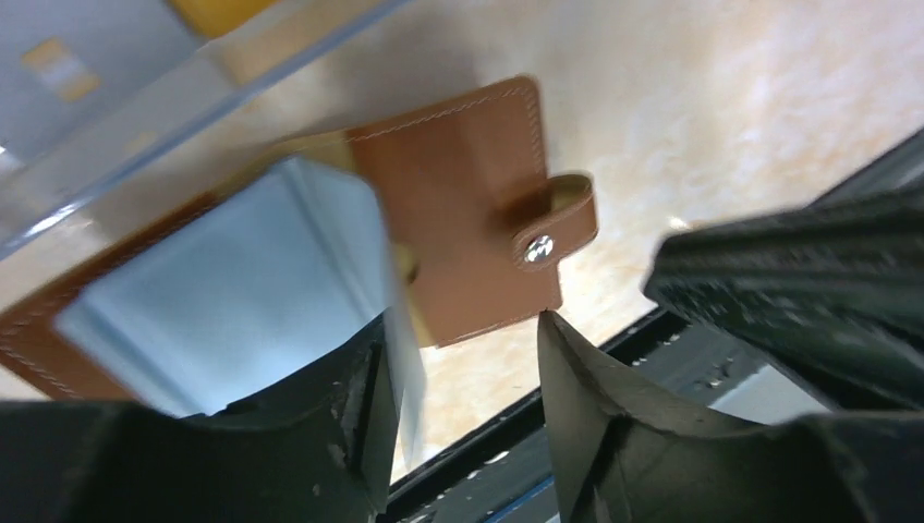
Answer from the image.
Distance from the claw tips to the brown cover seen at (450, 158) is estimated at 53 mm.
